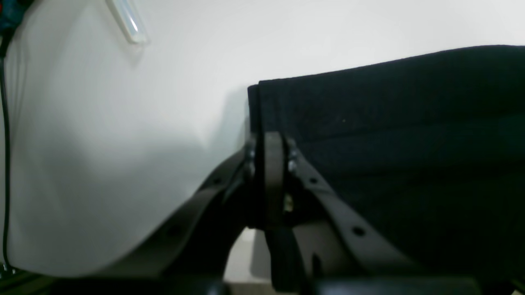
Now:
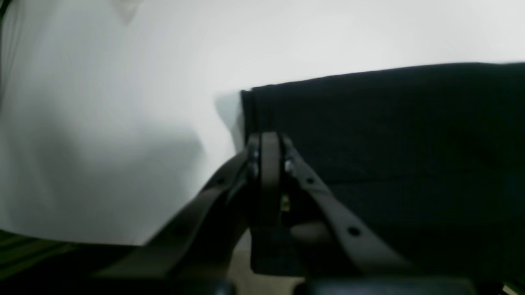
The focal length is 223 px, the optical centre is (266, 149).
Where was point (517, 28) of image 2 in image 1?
out of view
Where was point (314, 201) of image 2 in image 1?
on the gripper
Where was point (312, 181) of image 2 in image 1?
on the gripper
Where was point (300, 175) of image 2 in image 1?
on the gripper
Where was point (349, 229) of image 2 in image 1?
on the gripper
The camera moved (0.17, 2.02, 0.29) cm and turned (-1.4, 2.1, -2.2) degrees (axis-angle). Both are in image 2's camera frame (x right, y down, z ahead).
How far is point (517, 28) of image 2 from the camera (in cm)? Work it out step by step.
Match in image 1: out of view, so can't triangulate
Depth by eye ≈ 16.8 cm
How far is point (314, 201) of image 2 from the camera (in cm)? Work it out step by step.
Match in image 1: it moves with the camera, so can't triangulate
Depth by eye ≈ 7.6 cm
